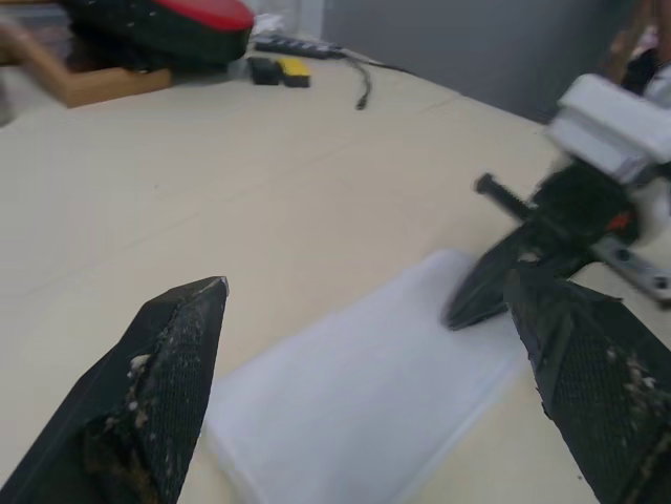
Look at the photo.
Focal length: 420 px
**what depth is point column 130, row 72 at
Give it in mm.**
Around 445 mm.

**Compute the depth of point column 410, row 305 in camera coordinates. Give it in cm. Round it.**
Roughly 26 cm.

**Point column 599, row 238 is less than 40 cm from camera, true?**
Yes

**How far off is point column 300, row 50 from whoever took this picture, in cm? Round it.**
Roughly 68 cm.

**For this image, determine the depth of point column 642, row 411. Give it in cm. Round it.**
The camera is 6 cm from point column 642, row 411.

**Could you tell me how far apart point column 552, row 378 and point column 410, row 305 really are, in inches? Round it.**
roughly 7 in

